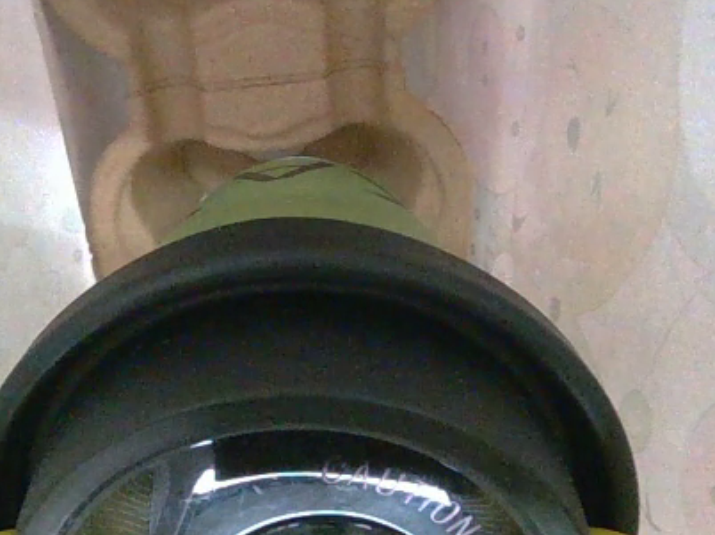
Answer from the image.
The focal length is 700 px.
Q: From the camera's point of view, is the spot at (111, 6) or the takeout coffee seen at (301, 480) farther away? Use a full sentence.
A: Comparing the spot at (111, 6) and the takeout coffee seen at (301, 480), the more distant object is the spot at (111, 6).
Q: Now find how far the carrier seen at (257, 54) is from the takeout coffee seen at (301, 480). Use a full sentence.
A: The distance from the takeout coffee seen at (301, 480) to the carrier seen at (257, 54) is 0.142 meters.
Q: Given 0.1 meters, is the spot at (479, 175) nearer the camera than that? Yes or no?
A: No.
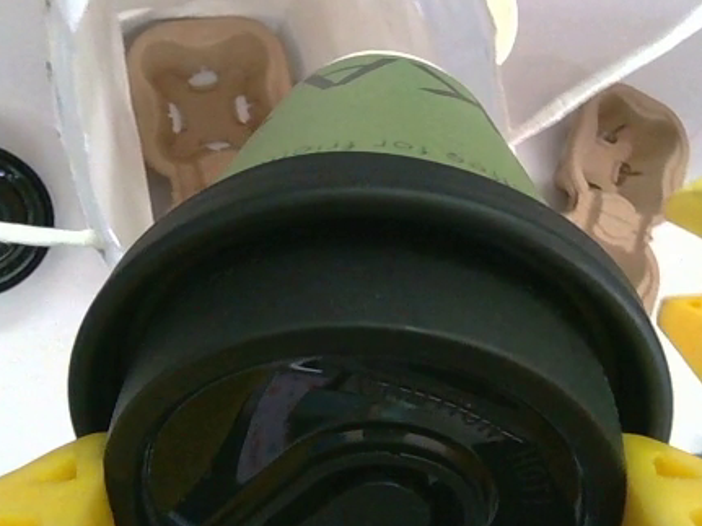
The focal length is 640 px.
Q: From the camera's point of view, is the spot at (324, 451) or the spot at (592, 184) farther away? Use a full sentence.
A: Comparing the spot at (324, 451) and the spot at (592, 184), the more distant object is the spot at (592, 184).
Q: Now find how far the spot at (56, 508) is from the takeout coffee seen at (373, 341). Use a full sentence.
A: The distance from the takeout coffee seen at (373, 341) to the spot at (56, 508) is 0.042 meters.
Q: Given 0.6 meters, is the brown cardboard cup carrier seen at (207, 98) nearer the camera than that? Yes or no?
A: Yes.
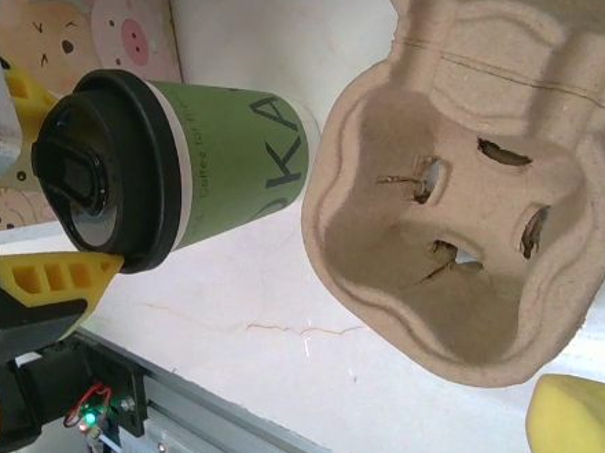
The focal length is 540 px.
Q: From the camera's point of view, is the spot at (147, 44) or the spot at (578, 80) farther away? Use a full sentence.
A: Comparing the spot at (147, 44) and the spot at (578, 80), the more distant object is the spot at (147, 44).
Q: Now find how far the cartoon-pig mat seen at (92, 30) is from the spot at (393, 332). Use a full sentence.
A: The distance from the spot at (393, 332) to the cartoon-pig mat seen at (92, 30) is 0.236 meters.
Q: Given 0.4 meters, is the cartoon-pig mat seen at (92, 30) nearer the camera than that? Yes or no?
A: Yes.
